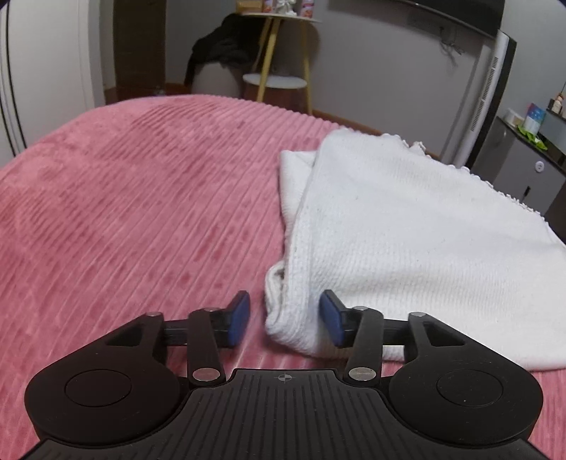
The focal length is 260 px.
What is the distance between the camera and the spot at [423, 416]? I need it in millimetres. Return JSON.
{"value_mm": 43}
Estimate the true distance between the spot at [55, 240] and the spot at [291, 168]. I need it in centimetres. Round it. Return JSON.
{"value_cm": 23}
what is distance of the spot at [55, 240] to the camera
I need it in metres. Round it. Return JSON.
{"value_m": 0.18}
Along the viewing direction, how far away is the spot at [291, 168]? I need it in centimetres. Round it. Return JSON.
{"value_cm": 24}
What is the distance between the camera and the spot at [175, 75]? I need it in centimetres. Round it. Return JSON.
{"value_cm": 187}
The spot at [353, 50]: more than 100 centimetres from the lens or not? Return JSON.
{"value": true}
